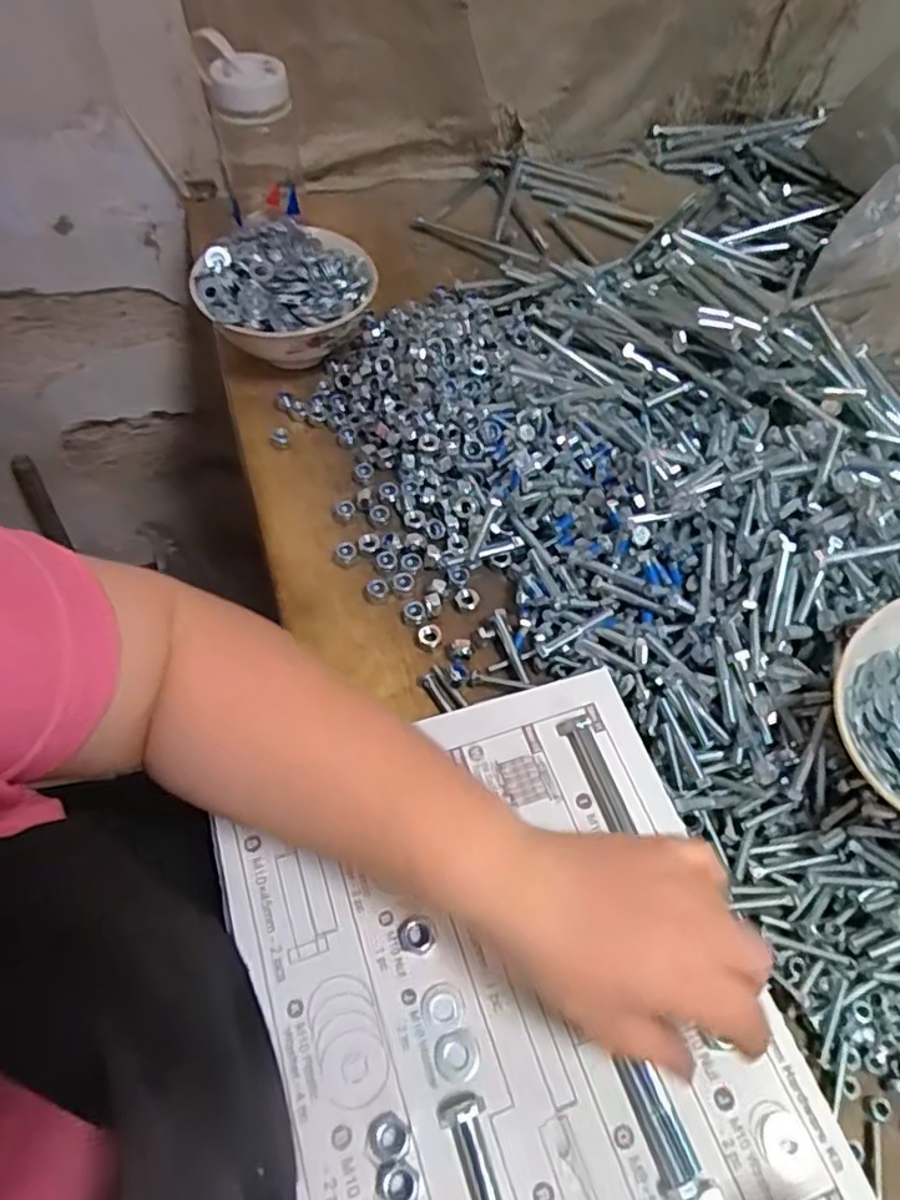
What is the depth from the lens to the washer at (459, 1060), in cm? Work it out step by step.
Edges: (456, 1030), (456, 1083)
True size parallel to the image plane ≈ 2.5 cm
Apparent size = 1083 - 1030 = 53 px
Focal length ≈ 720 px
Distance = focal length * true size / apparent size = 720 * 2.5 / 53 = 34.0 cm
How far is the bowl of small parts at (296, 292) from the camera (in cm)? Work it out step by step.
Edges: (189, 286), (377, 286)
True size parallel to the image plane ≈ 15.6 cm
Apparent size = 377 - 189 = 188 px
Distance = focal length * true size / apparent size = 720 * 15.6 / 188 = 59.7 cm
